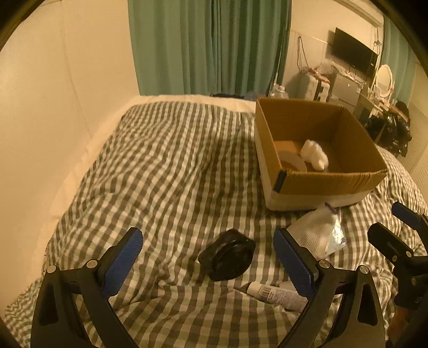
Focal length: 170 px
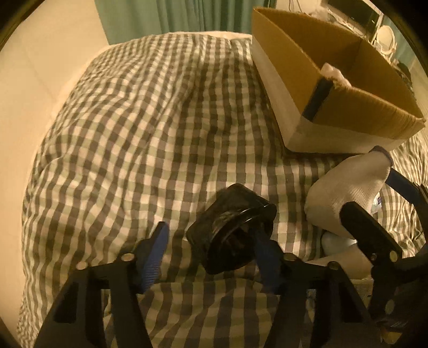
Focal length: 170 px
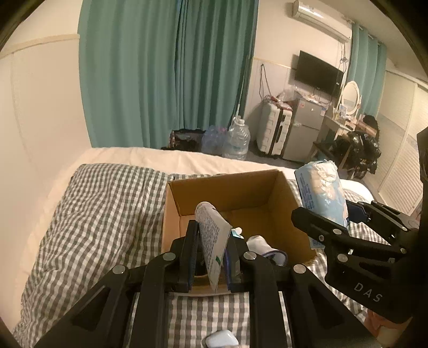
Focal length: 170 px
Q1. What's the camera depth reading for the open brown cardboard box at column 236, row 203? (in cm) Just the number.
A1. 34.4

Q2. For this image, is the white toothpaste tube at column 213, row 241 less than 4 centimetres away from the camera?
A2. no

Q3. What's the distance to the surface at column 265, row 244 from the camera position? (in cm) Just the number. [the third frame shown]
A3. 22.6

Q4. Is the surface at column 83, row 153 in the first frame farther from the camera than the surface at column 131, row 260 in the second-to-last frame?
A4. yes

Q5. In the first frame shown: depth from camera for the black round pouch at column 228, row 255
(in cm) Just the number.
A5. 17.9

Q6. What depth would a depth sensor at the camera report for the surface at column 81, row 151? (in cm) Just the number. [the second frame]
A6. 12.4

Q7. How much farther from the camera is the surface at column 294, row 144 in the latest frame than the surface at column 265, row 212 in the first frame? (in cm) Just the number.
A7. 142.9

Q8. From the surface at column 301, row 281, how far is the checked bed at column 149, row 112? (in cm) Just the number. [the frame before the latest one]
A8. 19.8

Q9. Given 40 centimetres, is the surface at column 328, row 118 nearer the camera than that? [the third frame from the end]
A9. yes

